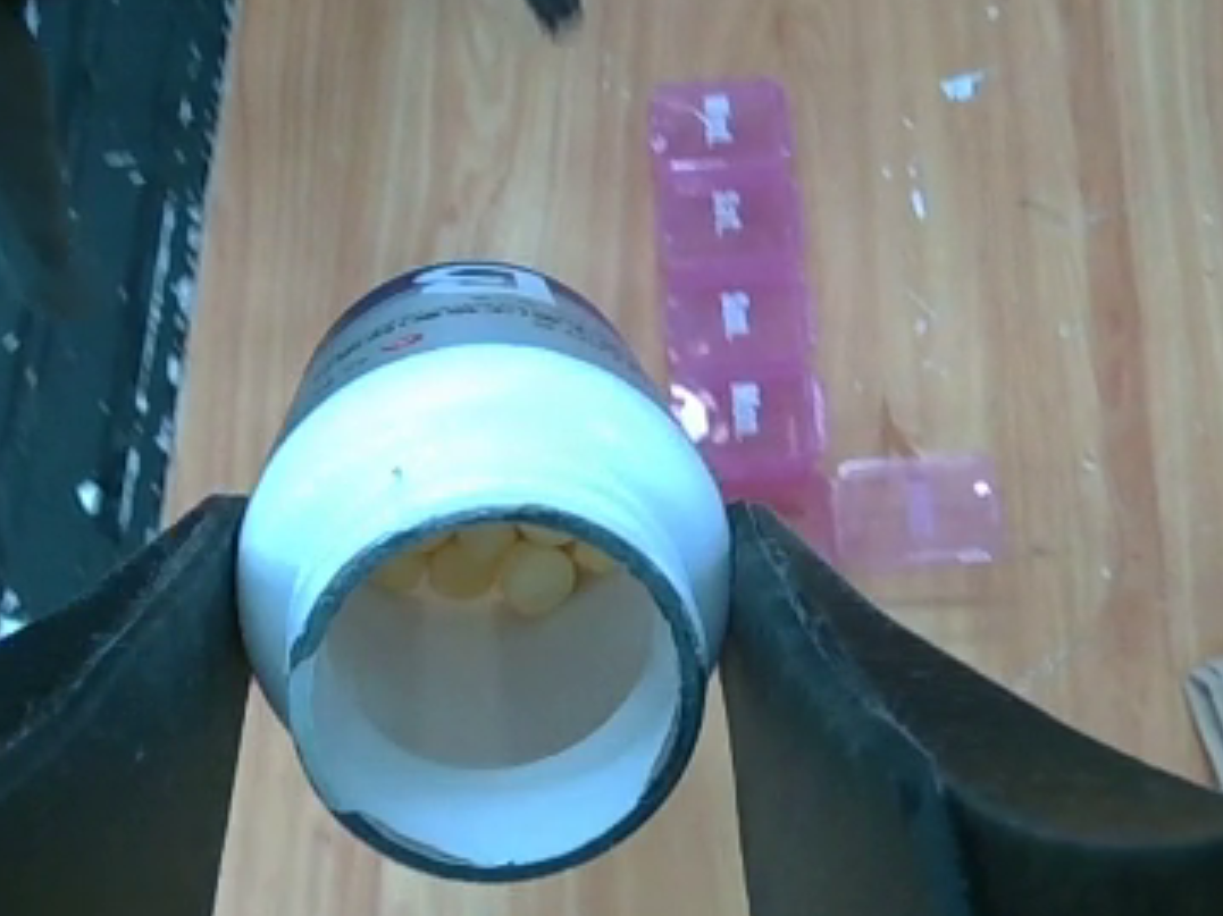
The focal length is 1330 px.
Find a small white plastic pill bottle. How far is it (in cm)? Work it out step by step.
Location: (485, 740)
Edge pixels: (262, 687), (701, 460)
Size in the image = √((701 - 262)² + (687 - 460)²) = 494 px
Real size ≈ 4.7 cm
Distance from the camera = focal length × real size / size in the image = 1330 × 4.7 / 494 = 12.7 cm
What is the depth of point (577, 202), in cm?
39.3
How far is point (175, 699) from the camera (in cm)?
11.1
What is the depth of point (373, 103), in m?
0.406
